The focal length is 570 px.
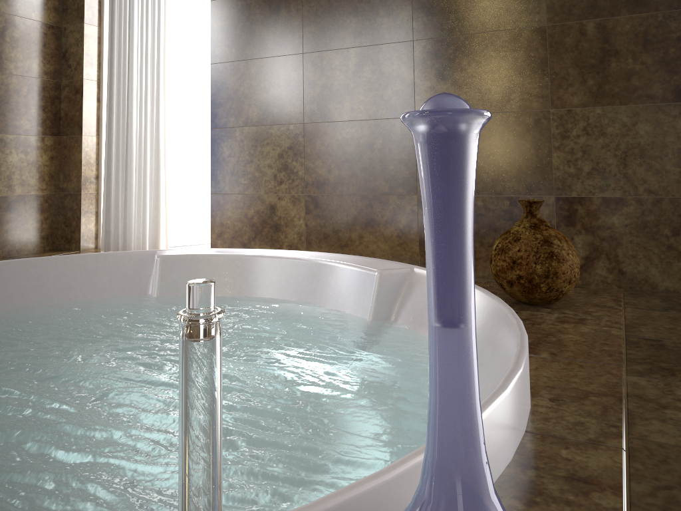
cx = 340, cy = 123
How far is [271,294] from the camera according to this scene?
1852mm

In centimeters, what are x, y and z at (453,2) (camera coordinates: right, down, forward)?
(51, -55, 260)

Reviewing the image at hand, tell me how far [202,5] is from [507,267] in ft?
10.6

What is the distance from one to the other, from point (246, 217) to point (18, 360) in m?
1.78

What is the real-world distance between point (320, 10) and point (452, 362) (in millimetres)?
2675

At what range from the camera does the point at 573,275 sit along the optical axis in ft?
4.78

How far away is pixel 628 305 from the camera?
1.97 metres

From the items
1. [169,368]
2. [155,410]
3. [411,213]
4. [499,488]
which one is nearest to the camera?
[499,488]

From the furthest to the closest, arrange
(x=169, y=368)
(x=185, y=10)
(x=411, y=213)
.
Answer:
1. (x=185, y=10)
2. (x=411, y=213)
3. (x=169, y=368)

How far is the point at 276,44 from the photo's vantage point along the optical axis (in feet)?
9.84

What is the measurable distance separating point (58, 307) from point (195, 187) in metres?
2.25

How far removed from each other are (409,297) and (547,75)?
128 cm

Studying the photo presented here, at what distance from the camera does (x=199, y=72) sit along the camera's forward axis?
4071 mm

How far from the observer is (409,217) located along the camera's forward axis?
2626 millimetres

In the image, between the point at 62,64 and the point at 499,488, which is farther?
the point at 62,64

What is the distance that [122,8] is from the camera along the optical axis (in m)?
3.45

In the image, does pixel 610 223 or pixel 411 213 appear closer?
pixel 610 223

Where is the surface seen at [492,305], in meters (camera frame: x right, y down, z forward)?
(0.32, 0.38, 1.21)

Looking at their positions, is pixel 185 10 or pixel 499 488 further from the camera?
pixel 185 10

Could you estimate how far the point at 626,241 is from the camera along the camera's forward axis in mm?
2236

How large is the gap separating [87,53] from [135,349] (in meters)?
2.76

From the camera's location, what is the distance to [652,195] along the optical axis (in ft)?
7.24

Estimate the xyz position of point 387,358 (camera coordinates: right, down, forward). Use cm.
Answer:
(10, 51, 124)
